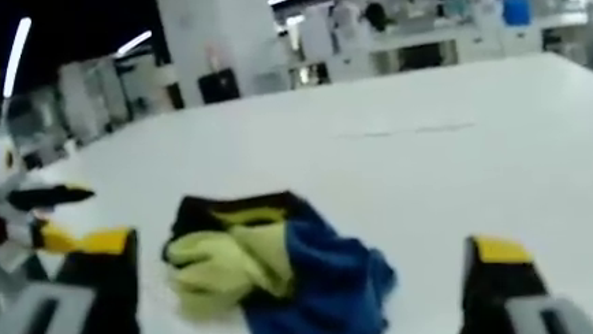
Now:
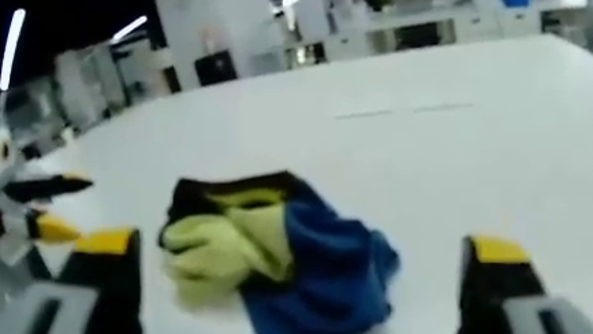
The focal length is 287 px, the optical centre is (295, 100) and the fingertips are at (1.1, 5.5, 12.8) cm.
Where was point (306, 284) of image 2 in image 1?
[306, 299]
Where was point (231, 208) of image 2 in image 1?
[235, 226]
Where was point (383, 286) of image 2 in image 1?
[379, 302]
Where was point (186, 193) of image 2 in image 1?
[191, 210]
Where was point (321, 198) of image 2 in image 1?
[321, 217]
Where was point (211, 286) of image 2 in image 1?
[213, 300]
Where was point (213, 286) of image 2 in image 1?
[216, 300]
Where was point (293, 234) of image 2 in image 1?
[294, 252]
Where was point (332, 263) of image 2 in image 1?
[331, 279]
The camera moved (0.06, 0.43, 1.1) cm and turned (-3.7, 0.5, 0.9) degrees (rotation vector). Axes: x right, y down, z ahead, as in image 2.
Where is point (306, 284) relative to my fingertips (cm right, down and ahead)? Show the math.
Same point in image 1: (306, 299)
Lens distortion: too large to triangulate
Depth ≈ 19.5 cm
Right of the camera ≈ 0.9 cm
Down from the camera ≈ 14.5 cm
Offset = (right, down, depth) − fingertips = (0.9, 14.5, 19.5) − (1.1, 5.5, 12.8) = (-0.2, 9.0, 6.7) cm
Would the fingertips close on that exact spot? no
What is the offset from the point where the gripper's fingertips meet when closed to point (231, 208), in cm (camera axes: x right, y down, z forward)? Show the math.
Same point in image 1: (235, 226)
Lens distortion: too large to triangulate
Depth ≈ 28.7 cm
Right of the camera ≈ -6.8 cm
Down from the camera ≈ 11.5 cm
Offset = (right, down, depth) − fingertips = (-6.8, 11.5, 28.7) − (1.1, 5.5, 12.8) = (-7.9, 6.0, 15.9) cm
Would the fingertips close on that exact spot? no
